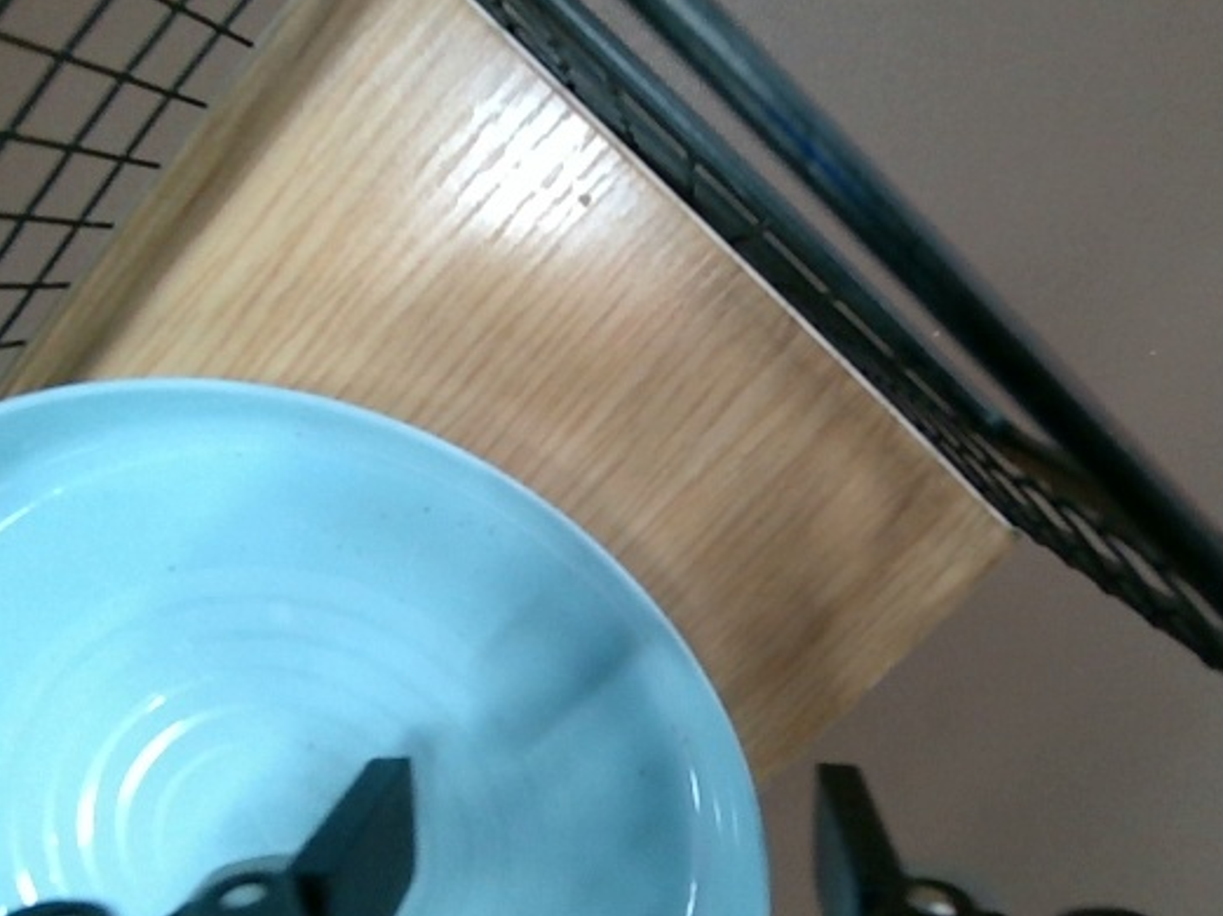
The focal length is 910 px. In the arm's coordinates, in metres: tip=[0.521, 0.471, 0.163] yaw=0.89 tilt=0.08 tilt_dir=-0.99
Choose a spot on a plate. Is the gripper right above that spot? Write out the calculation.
Plate: at (205, 611)
Where the gripper would land: (620, 800)
Gap right in the image: about -0.070 m
Gap up in the image: about 0.039 m
Image right, in the arm's axes = (cos(yaw), sin(yaw)) = (cos(0.89), sin(0.89)) = (0.629, 0.777)
Image up, in the arm's axes = (-sin(yaw), cos(yaw)) = (-0.777, 0.629)
Move = gap right * image right + gap up * image up = -0.070 * (0.629, 0.777) + 0.039 * (-0.777, 0.629) = (-0.074, -0.030) m
New position = tip + move = (0.521, 0.471) + (-0.074, -0.030) = (0.447, 0.441) m
Distance to move = sqrt((-0.074)^2 + (-0.030)^2) = 0.080 m
Lined up (within 0.02 m)? 0.080 >= 0.02, so no
